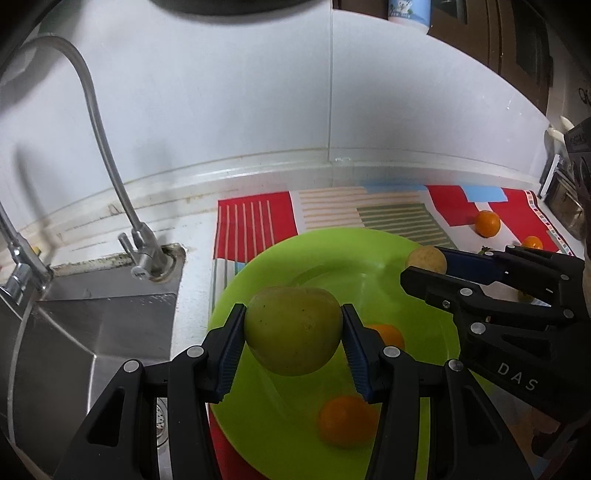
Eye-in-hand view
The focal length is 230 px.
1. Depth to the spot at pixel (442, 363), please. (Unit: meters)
roughly 0.128m
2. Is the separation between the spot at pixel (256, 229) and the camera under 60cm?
yep
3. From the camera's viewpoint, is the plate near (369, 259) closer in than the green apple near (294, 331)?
nope
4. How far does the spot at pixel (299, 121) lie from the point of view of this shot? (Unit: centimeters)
roughly 23.5cm
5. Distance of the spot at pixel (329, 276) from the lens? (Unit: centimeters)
roughly 19.3cm
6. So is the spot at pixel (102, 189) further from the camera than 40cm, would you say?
nope
